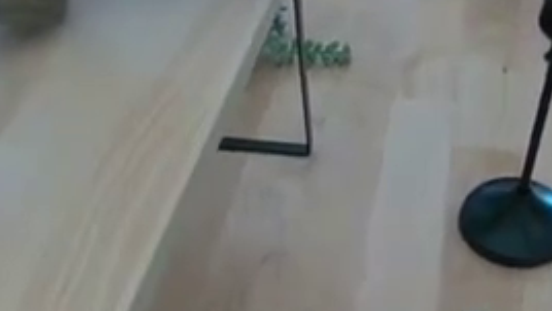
Input: Need the closer of the black holder at (544, 116) and the shelf at (73, 237) to the camera.
Output: The shelf
Input: How far does the spot at (439, 36) lie from the point of view of this shot (centimeters)?
Output: Approximately 56.2 centimeters
Input: Please report the distance between the lens and the spot at (85, 233). Use centimeters.
Output: Approximately 24.4 centimeters
Input: How far are the shelf at (73, 237) and the spot at (326, 36) from each other (centimeters)?
Output: Approximately 37.9 centimeters
Input: Give the 3D distance separating the spot at (151, 289) and the black holder at (544, 116). Use centimeters.
Output: Approximately 22.4 centimeters
Input: Find the distance between the spot at (439, 36) and the spot at (85, 233). Use centimeters.
Output: Approximately 39.9 centimeters
Input: Camera-to-spot at (429, 130) range (centimeters)?
Output: Approximately 48.0 centimeters
Input: How far back from the lens is the spot at (326, 36) (centimeters)?
Output: Approximately 57.9 centimeters
